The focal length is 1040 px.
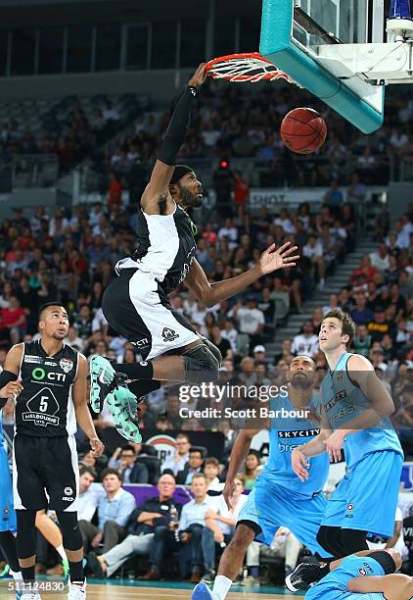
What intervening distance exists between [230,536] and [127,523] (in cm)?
122

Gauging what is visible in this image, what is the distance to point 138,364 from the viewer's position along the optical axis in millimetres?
7512

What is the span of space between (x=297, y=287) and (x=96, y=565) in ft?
23.6

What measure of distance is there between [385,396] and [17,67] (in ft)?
79.6

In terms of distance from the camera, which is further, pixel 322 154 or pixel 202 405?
pixel 322 154

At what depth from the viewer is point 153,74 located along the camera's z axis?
27906mm

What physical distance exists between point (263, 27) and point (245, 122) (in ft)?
56.8

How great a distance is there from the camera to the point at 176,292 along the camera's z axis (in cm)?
1831

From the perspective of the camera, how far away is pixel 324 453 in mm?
9016

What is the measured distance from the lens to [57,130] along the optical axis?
88.1ft

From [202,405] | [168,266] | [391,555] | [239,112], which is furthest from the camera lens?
[239,112]

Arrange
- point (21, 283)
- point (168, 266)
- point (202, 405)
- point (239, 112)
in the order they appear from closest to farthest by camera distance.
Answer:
point (168, 266), point (202, 405), point (21, 283), point (239, 112)

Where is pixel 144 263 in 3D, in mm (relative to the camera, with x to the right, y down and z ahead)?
(-454, -268, 7574)

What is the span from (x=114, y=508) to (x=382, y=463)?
5.03 meters

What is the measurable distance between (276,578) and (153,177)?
596 cm

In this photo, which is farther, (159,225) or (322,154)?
(322,154)

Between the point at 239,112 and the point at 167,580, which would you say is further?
the point at 239,112

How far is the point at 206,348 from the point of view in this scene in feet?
24.7

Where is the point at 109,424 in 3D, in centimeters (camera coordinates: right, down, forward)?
(-126, 161, 1346)

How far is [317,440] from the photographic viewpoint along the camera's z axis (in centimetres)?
805

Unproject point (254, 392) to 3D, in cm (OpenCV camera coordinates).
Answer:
(65, 123, 1382)

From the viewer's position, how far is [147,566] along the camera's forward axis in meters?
11.9

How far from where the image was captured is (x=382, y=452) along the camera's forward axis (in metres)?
7.66
